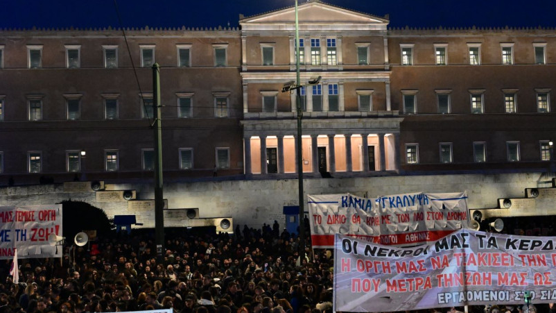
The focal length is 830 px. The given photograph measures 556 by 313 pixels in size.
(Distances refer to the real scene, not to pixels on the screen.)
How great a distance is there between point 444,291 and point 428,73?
4575 centimetres

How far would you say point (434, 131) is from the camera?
180 feet

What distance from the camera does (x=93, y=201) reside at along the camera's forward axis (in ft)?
136

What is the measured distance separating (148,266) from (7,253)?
10.3ft

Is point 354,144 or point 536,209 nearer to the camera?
point 536,209

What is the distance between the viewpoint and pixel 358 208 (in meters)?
20.4

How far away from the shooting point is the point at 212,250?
981 inches

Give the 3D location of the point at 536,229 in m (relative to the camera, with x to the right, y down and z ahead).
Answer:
(9.43, 2.66, 30.09)

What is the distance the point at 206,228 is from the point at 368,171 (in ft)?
64.5

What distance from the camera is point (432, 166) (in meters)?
54.5

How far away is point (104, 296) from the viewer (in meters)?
12.2

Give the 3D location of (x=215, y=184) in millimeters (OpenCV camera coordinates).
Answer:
(-3307, 1514, 44130)

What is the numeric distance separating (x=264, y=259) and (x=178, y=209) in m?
17.4

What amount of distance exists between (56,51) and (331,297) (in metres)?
43.3

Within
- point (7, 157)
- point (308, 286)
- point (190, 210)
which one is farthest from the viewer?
point (7, 157)

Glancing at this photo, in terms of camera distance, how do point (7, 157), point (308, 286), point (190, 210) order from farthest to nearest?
1. point (7, 157)
2. point (190, 210)
3. point (308, 286)

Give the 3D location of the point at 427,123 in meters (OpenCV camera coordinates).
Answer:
(9.95, -2.17, 54.86)

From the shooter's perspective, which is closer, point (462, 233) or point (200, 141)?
point (462, 233)

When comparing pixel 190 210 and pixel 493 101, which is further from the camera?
pixel 493 101

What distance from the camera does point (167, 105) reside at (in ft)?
174

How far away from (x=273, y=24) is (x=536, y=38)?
1835 centimetres

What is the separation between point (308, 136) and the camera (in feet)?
173

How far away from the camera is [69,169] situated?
51830 millimetres
